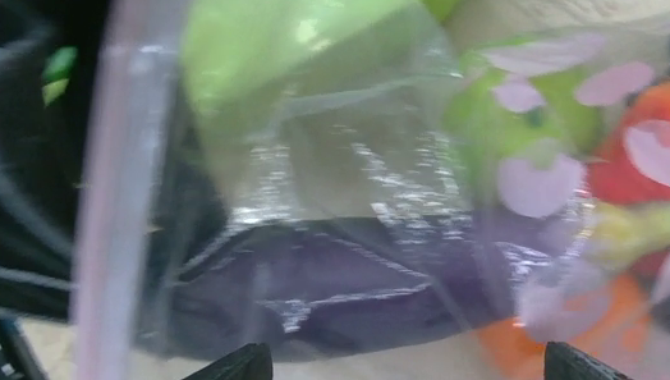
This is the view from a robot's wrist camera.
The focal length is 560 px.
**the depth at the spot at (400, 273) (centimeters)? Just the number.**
16.8

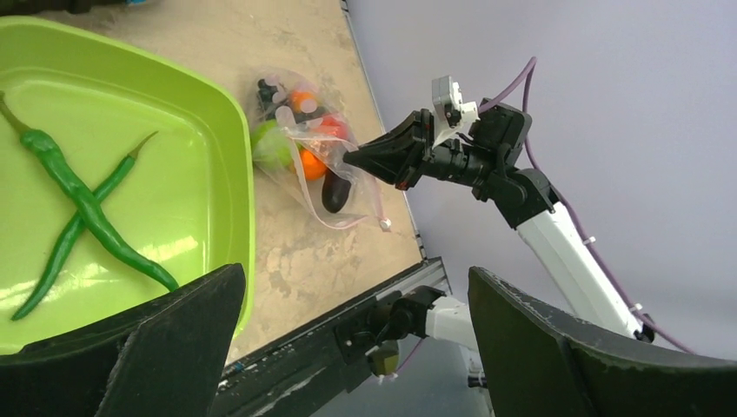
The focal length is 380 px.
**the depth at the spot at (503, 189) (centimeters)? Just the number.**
47.7

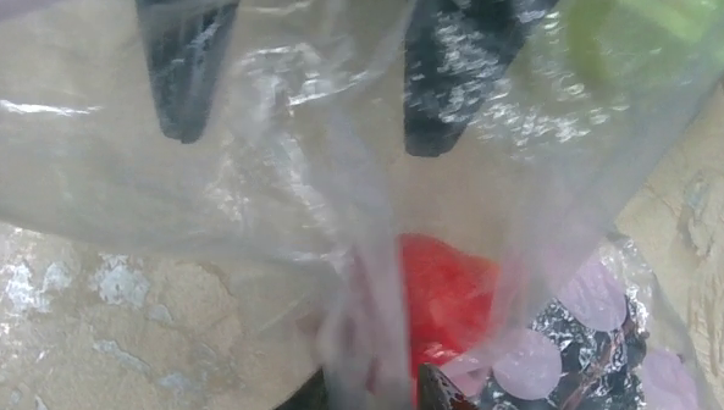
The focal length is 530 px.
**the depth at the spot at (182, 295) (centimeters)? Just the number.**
20.4

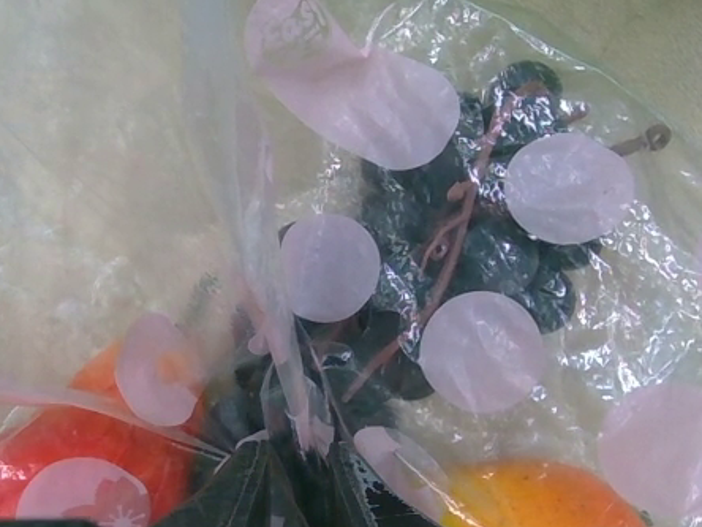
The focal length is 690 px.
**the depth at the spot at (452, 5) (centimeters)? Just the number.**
19.1

